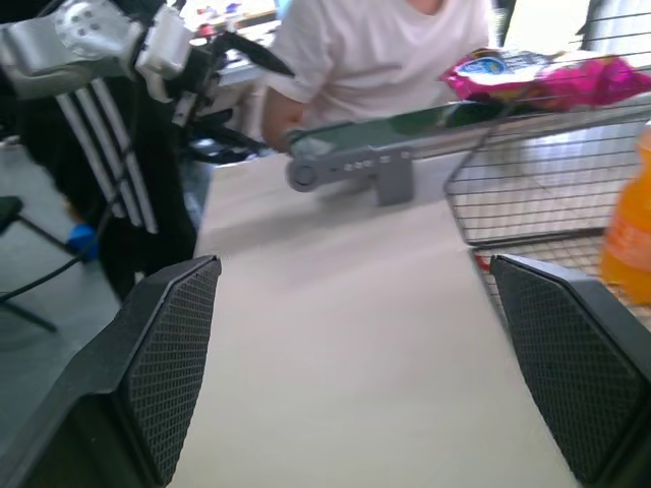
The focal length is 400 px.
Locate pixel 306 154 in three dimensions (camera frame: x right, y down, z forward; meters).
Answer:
(-0.015, -0.097, 0.433)

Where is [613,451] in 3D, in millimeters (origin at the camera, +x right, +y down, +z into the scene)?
(46, 33, 62)

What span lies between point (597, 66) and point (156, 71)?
0.463 metres

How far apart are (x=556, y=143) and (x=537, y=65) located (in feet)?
0.327

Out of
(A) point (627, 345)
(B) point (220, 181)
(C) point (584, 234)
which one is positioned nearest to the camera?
(A) point (627, 345)

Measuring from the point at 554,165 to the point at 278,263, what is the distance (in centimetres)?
33.1

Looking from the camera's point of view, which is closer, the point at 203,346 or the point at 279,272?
the point at 203,346

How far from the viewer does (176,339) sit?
7.2 cm

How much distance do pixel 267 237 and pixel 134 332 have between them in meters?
0.373

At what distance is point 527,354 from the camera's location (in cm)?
8.4

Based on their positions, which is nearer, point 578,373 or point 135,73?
point 578,373

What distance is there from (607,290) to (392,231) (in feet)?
1.090

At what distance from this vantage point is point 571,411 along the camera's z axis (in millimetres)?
70

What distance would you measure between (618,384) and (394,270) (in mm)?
295

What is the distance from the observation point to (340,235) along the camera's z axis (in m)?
0.414

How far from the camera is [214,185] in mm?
621

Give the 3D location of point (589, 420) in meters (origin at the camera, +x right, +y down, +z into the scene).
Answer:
(0.045, 0.029, 0.066)

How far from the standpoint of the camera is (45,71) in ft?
1.129

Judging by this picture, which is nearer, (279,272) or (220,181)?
(279,272)

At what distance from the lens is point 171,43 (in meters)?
0.334

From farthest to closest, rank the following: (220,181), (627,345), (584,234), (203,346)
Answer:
1. (220,181)
2. (584,234)
3. (203,346)
4. (627,345)

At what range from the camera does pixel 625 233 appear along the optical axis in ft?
0.929

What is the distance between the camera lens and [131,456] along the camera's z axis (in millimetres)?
61
